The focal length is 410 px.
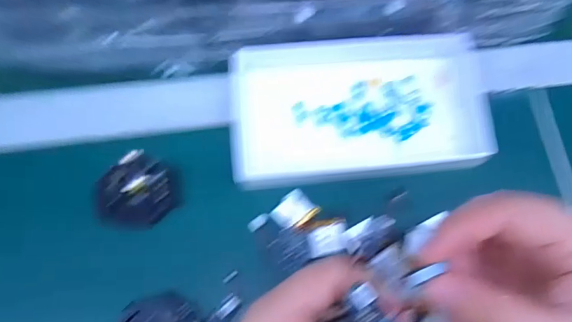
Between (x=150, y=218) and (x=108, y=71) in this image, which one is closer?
(x=150, y=218)

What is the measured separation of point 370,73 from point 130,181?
193 millimetres

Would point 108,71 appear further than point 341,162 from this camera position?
Yes

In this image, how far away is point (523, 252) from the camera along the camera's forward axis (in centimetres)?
14.9

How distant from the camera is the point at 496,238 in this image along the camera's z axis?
152 mm

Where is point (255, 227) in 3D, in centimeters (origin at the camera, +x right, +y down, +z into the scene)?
(-1.9, 4.6, 28.5)

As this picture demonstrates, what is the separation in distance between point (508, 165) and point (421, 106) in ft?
0.28

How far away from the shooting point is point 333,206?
28.6cm

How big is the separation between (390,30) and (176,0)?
157mm

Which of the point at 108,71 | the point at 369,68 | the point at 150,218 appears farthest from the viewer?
the point at 108,71

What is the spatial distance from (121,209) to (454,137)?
243mm

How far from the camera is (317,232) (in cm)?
28.1

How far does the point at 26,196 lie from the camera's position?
0.60 meters

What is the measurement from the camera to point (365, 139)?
30.6 cm

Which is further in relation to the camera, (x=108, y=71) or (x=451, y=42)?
(x=108, y=71)

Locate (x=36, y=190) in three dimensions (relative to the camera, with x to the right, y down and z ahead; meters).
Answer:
(-0.329, 0.041, 0.611)

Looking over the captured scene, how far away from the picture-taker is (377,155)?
30.1 centimetres

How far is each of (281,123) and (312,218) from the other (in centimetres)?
7.6

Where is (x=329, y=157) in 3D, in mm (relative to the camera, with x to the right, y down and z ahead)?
(34, -3, 303)

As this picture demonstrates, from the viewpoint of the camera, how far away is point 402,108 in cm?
31.0

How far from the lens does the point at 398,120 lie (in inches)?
12.10

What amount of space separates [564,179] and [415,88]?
0.13 meters

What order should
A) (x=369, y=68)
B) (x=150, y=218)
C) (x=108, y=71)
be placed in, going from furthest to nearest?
(x=108, y=71), (x=369, y=68), (x=150, y=218)
